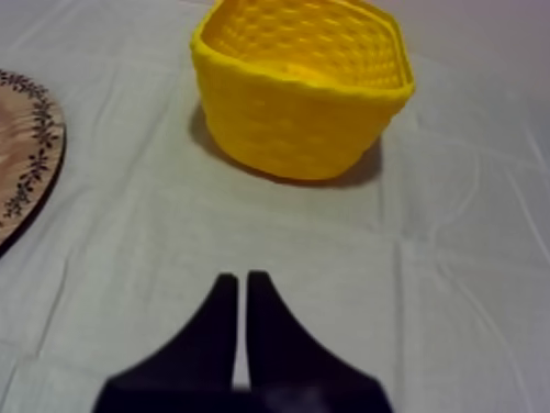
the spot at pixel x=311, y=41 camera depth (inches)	18.6
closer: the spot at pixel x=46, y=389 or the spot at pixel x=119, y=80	spot at pixel x=46, y=389
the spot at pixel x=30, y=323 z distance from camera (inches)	9.5
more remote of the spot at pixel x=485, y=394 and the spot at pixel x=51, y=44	spot at pixel x=51, y=44
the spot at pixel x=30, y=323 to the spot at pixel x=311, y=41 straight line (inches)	16.2
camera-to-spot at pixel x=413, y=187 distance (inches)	15.7
